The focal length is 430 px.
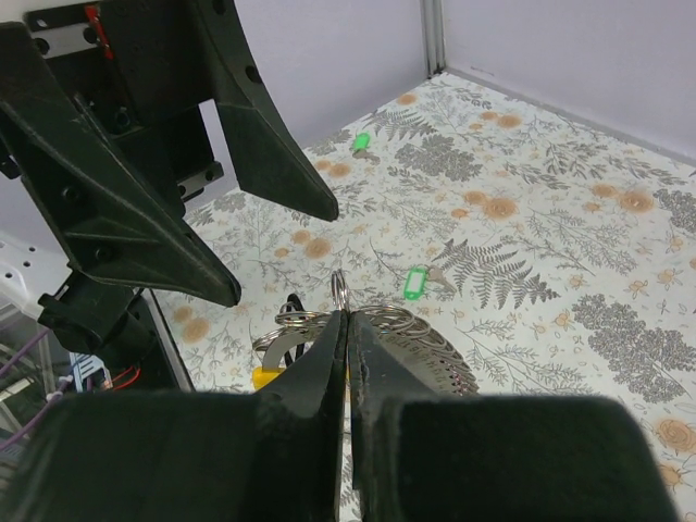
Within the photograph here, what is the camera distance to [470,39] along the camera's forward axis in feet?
2.727

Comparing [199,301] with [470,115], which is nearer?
[199,301]

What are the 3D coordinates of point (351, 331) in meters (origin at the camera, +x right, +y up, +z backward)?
(0.000, -0.019, -0.124)

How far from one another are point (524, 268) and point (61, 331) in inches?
20.93

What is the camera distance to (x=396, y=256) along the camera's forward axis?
22.86 inches

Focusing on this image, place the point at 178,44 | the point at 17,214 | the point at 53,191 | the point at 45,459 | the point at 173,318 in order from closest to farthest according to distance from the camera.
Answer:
the point at 45,459 → the point at 53,191 → the point at 178,44 → the point at 173,318 → the point at 17,214

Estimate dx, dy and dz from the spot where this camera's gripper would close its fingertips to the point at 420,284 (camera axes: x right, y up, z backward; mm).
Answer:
(87, -5, -389)

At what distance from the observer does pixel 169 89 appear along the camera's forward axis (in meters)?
0.201

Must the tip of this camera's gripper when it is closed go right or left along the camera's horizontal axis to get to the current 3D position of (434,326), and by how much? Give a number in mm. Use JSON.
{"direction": "right", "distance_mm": 97}

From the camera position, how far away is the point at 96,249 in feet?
0.617

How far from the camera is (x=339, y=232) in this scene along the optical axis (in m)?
0.635

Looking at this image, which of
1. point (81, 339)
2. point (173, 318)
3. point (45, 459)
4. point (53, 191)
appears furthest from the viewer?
point (173, 318)

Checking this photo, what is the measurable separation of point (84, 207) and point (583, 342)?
1.509 ft

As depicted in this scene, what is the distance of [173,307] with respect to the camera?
0.605m

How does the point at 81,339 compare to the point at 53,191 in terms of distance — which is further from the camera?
the point at 81,339

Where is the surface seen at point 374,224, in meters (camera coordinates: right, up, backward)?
(0.034, 0.061, -0.630)

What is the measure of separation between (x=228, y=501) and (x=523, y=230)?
1.932 ft

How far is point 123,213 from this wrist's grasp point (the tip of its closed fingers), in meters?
0.100

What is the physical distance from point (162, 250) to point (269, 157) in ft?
0.249

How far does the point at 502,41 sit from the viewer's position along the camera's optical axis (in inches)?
30.26

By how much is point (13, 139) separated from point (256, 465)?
0.179m

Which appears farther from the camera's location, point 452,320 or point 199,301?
point 199,301

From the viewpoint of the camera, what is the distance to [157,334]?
56.8 cm

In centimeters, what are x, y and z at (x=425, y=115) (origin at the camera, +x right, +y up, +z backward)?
(13.8, 28.0, -79.3)

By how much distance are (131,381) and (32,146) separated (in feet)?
1.435

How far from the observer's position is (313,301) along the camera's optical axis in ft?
1.832

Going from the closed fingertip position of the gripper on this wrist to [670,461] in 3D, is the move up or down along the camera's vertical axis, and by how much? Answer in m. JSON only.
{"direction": "down", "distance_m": 0.150}
